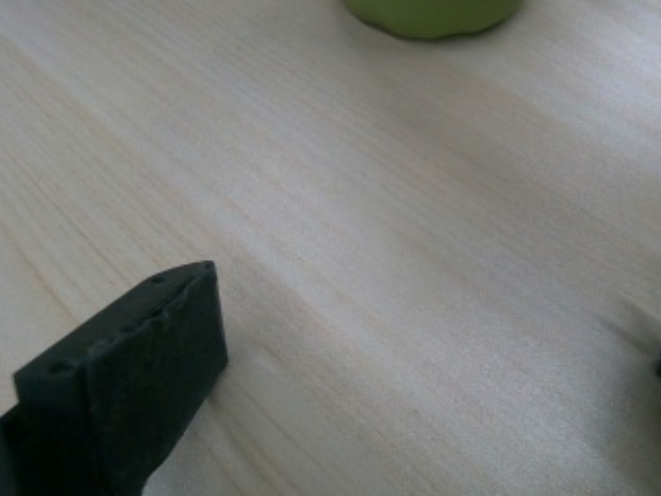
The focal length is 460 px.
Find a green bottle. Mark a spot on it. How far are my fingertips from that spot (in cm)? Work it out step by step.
Where the fingertips would meet: pixel (435, 272), depth ≈ 11.2 cm
Green bottle: pixel (420, 17), depth ≈ 13.0 cm
Forward = object depth - fingertip depth = 13.0 - 11.2 = 1.8 cm
Right of the fingertips ≈ -0.3 cm
Down from the fingertips ≈ -7.2 cm
Straight-line distance = √(forward² + right² + down²) = √(1.8² + (-0.3)² + (-7.2)²) = 7.4 cm
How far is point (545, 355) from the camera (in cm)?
9.8
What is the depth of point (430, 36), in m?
0.136
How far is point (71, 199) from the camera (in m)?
0.116
